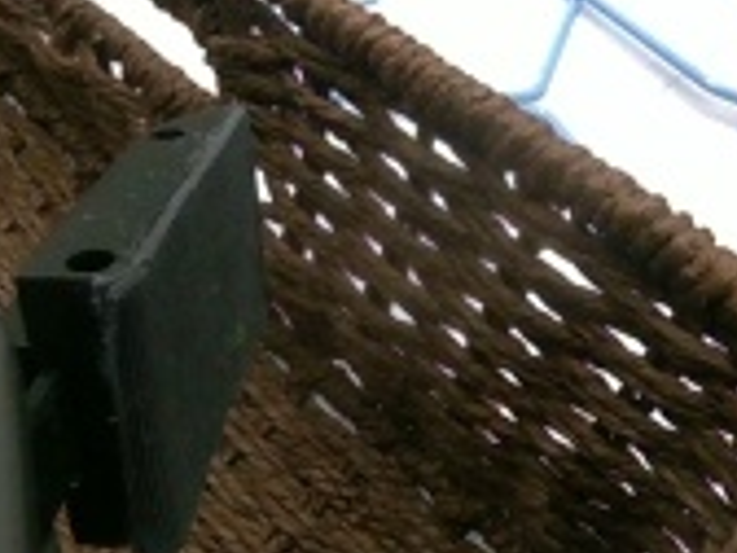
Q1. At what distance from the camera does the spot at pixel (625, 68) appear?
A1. About 13.3 in

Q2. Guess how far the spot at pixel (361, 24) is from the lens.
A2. About 6.6 in

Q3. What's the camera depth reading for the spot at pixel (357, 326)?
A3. About 8.4 in

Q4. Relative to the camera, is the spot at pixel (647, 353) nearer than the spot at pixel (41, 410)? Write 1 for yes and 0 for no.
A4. 0

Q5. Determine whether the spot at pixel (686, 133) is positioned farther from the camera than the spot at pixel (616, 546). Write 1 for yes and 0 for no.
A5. 1

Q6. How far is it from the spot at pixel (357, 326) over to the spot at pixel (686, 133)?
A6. About 6.5 in

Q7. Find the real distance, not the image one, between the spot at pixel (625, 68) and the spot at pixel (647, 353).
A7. About 8.4 in

